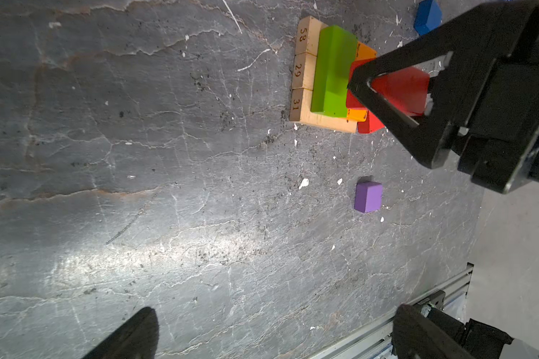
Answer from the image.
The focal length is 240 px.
Suppose the image is mirrored across its vertical midline. Is the blue cube seen at (x=428, y=20) then left or right of centre?
=> left
Viewed upside down, would the purple cube seen at (x=370, y=190) look lower in the photo than the blue cube seen at (x=428, y=20)?
=> no
Scanning this photo from bottom to top, which do you reach first, the blue cube seen at (x=428, y=20) or the purple cube seen at (x=370, y=190)?
=> the purple cube
